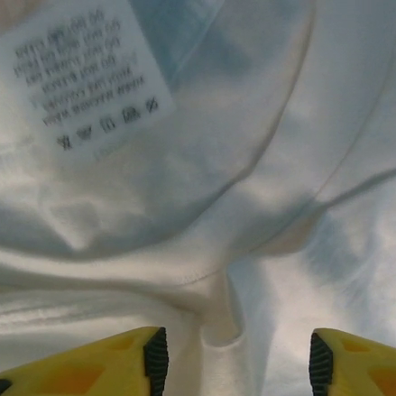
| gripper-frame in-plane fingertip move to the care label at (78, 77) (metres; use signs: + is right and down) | (-0.039, -0.064) |
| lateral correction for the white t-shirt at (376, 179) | right |
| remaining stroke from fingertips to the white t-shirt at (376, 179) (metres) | 0.038 |
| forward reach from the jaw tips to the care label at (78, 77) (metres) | 0.022 |
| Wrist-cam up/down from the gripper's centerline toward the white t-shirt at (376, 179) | up |
